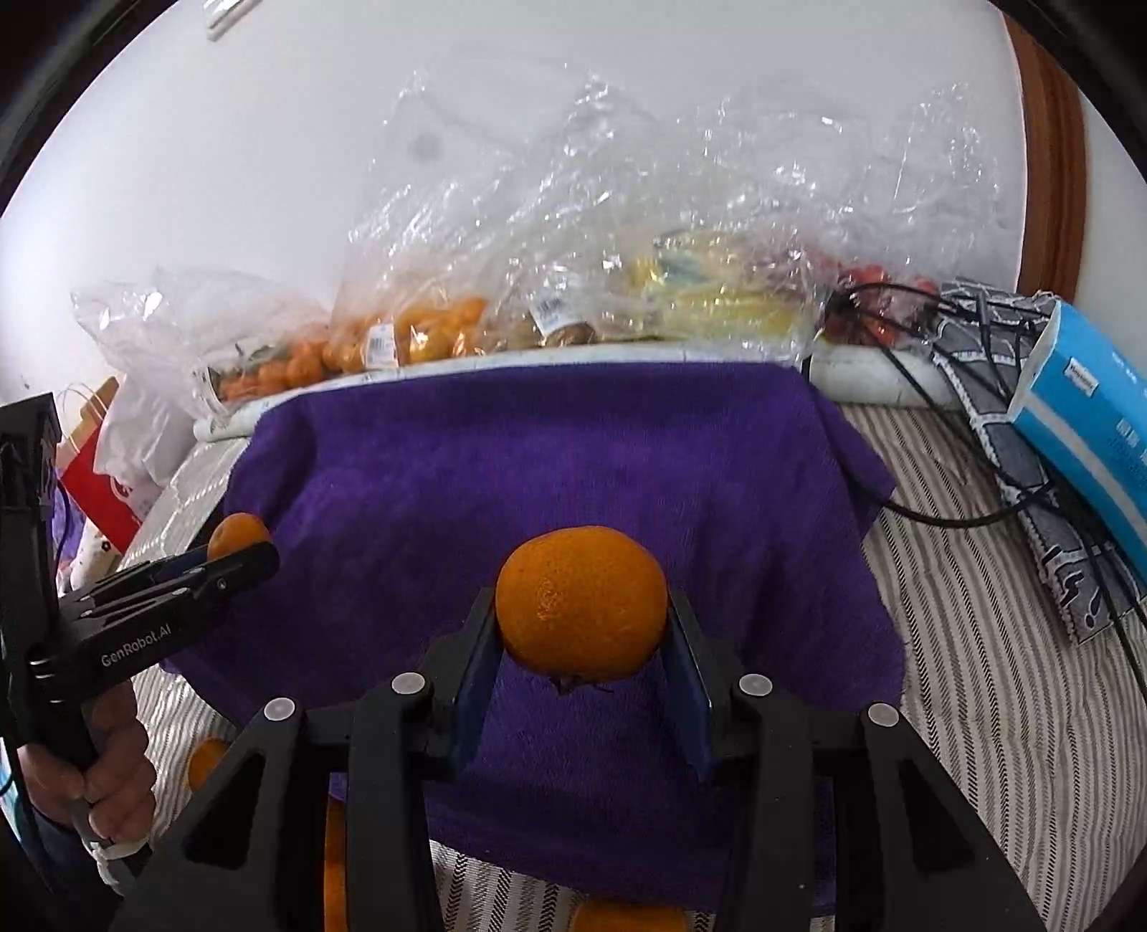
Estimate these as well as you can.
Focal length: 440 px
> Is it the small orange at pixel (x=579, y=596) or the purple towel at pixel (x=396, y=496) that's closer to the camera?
the small orange
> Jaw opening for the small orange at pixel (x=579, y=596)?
4.0 cm
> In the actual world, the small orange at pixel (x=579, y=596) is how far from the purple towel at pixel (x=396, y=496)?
16.7 cm
